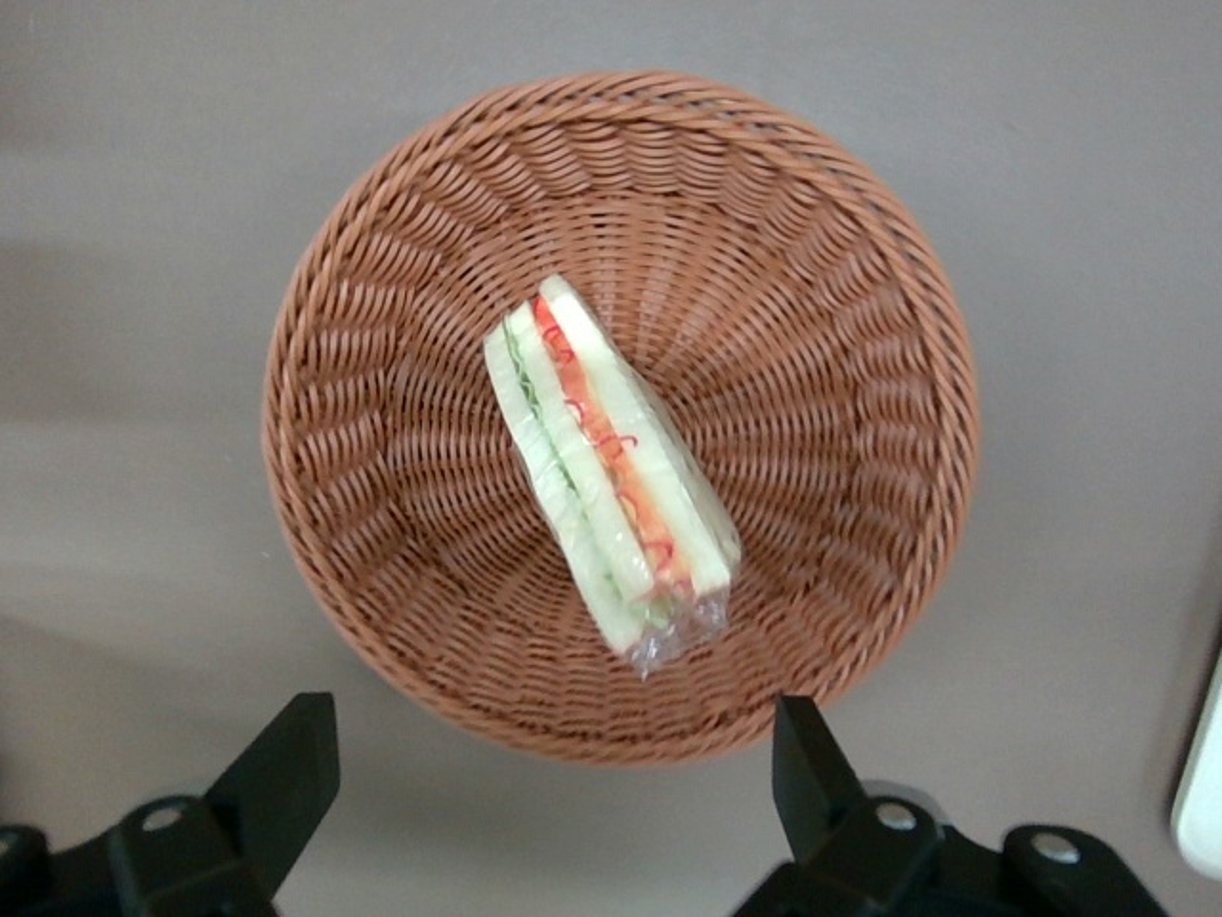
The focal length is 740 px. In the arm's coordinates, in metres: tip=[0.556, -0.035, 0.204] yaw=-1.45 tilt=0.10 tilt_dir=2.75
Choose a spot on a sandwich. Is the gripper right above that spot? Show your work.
Sandwich: pixel (610, 478)
Spot straight below the gripper: (591, 556)
Error right in the image ≈ 0.006 m
Error up in the image ≈ 0.023 m
Image right, in the arm's axes = (cos(yaw), sin(yaw)) = (cos(-1.45), sin(-1.45)) = (0.121, -0.993)
Image up, in the arm's axes = (-sin(yaw), cos(yaw)) = (0.993, 0.121)
Move = error right * image right + error up * image up = 0.006 * (0.121, -0.993) + 0.023 * (0.993, 0.121) = (0.024, -0.003) m
New position = tip + move = (0.556, -0.035) + (0.024, -0.003) = (0.580, -0.038) m
Length of the move = sqrt(0.024^2 + (-0.003)^2) = 0.024 m
Lined up (within 0.02 m)? 0.024 >= 0.02, so no
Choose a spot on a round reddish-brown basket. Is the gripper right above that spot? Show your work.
Round reddish-brown basket: pixel (382, 289)
Spot straight below the gripper: (591, 556)
Error right in the image ≈ -0.093 m
Error up in the image ≈ 0.087 m
Image right, in the arm's axes = (cos(yaw), sin(yaw)) = (cos(-1.45), sin(-1.45)) = (0.121, -0.993)
Image up, in the arm's axes = (-sin(yaw), cos(yaw)) = (0.993, 0.121)
Move = error right * image right + error up * image up = -0.093 * (0.121, -0.993) + 0.087 * (0.993, 0.121) = (0.075, 0.103) m
New position = tip + move = (0.556, -0.035) + (0.075, 0.103) = (0.631, 0.068) m
Length of the move = sqrt(0.075^2 + 0.103^2) = 0.127 m
Lined up (within 0.02 m)? 0.127 >= 0.02, so no
